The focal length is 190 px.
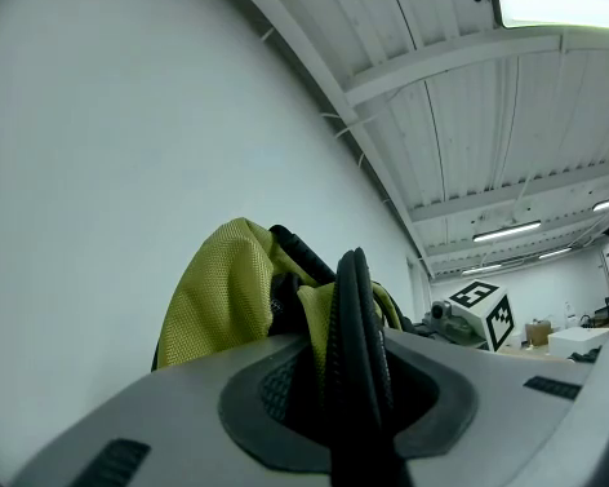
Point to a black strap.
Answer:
(356, 315)

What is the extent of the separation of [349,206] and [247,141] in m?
0.492

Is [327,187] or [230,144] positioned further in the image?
[327,187]

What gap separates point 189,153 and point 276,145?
9.11 inches

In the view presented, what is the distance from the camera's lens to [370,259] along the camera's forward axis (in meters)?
0.956

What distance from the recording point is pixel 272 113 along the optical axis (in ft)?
1.553

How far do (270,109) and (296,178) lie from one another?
0.208 m

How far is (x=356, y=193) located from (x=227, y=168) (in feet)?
1.954

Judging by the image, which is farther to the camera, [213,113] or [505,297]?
[213,113]

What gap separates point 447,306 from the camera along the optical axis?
208 millimetres

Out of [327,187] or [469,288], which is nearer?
[469,288]

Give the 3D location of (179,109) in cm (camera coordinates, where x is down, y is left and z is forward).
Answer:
(-24.7, 25.0, 30.7)

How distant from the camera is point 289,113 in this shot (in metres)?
0.524

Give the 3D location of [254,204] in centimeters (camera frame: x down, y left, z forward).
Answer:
(-9.2, 12.1, 46.9)

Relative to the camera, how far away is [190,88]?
1.020 feet

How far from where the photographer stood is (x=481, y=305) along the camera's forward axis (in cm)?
16.1

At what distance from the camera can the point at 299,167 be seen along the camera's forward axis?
0.565 m

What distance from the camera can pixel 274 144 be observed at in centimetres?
48.7
